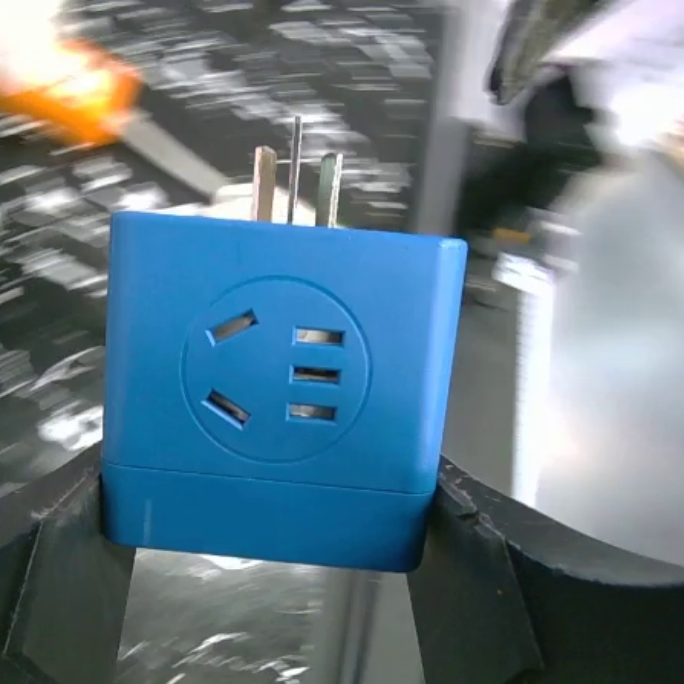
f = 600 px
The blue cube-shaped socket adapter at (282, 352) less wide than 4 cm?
No
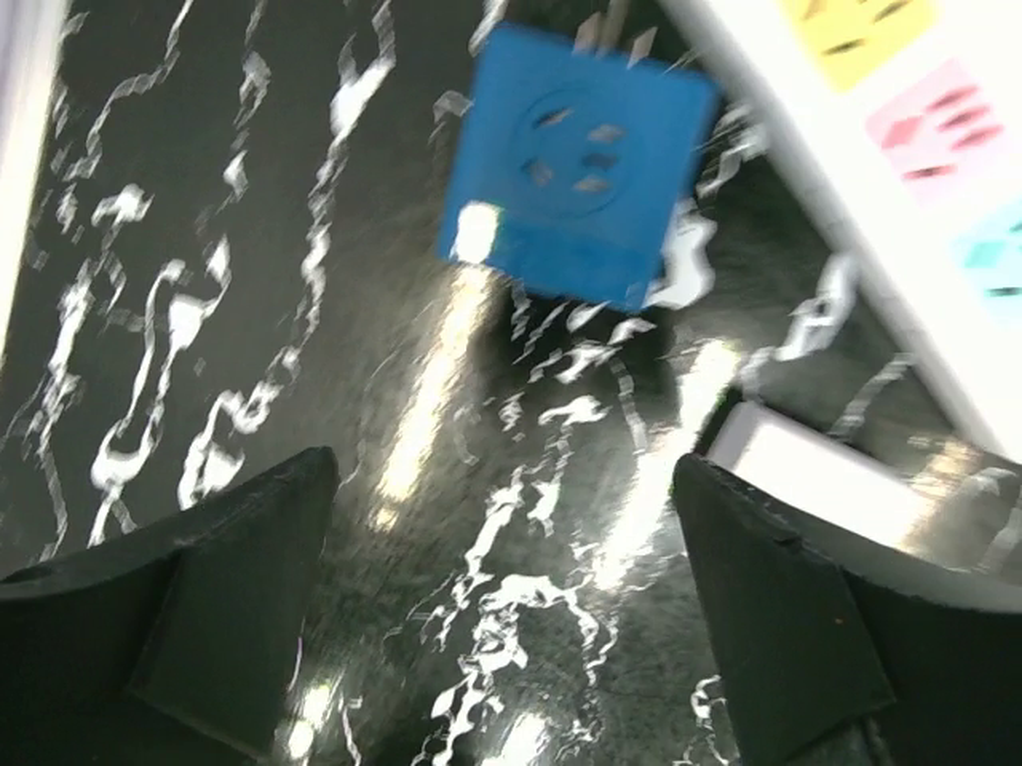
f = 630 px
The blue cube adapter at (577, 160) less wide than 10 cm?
Yes
